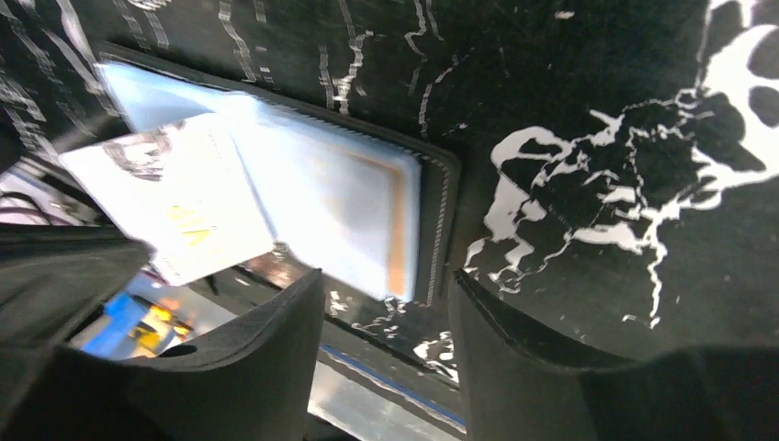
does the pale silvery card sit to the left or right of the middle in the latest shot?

left

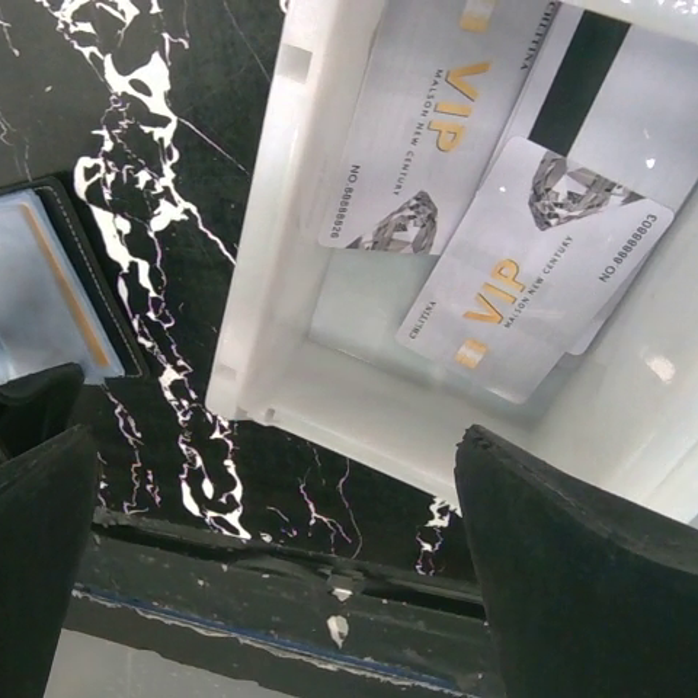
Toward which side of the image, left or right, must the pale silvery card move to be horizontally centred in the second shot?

left

